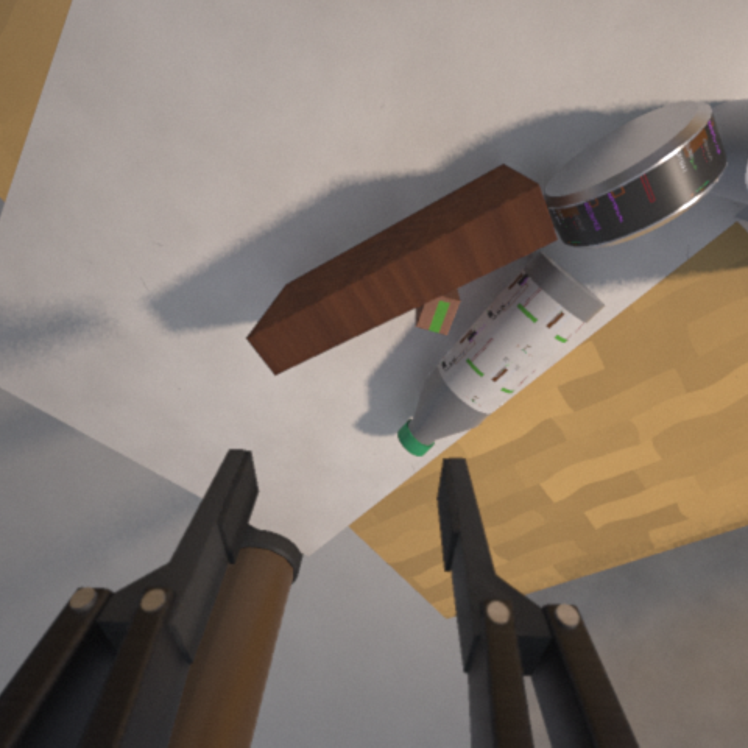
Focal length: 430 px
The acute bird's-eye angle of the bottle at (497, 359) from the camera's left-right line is 56°.
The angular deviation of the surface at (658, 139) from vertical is 1°.
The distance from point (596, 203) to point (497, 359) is 11.0cm.
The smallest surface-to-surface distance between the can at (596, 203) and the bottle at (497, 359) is 1.3cm.
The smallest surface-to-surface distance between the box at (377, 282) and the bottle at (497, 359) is 2.7cm.
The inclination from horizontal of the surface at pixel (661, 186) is 1°.
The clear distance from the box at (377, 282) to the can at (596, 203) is 0.7cm.
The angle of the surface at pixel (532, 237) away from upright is 90°.
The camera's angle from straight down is 32°.
